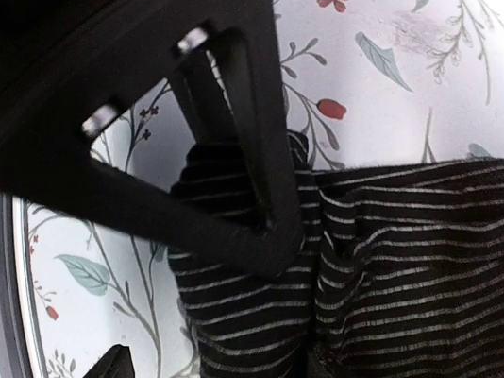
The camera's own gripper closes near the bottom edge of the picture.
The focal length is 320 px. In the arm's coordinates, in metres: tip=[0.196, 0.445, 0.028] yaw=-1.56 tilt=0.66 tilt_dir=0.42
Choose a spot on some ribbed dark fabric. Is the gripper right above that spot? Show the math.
Ribbed dark fabric: pixel (400, 276)
Spot straight below the gripper: (216, 359)
Error right in the image ≈ 0.061 m
Error up in the image ≈ 0.023 m
Image right, in the arm's axes = (cos(yaw), sin(yaw)) = (cos(-1.56), sin(-1.56)) = (0.011, -1.000)
Image up, in the arm's axes = (-sin(yaw), cos(yaw)) = (1.000, 0.011)
Move = error right * image right + error up * image up = 0.061 * (0.011, -1.000) + 0.023 * (1.000, 0.011) = (0.024, -0.061) m
Target = tip + move = (0.196, 0.445) + (0.024, -0.061) = (0.220, 0.384) m
Length of the move = sqrt(0.024^2 + (-0.061)^2) = 0.066 m
Lined up (within 0.02 m)? 0.066 >= 0.02, so no
